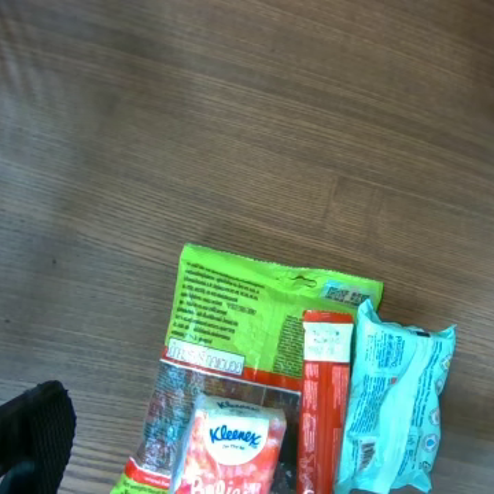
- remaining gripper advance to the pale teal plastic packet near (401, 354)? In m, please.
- 0.158m or so.
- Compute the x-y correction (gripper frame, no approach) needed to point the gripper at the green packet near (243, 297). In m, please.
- It's 0.034m left and 0.082m down in the gripper's frame.
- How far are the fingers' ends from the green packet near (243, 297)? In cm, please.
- That's about 19.4cm.
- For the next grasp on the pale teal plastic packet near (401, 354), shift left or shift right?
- Right, judging by the image.
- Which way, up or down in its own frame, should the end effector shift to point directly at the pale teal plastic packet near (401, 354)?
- It's down in the gripper's frame.
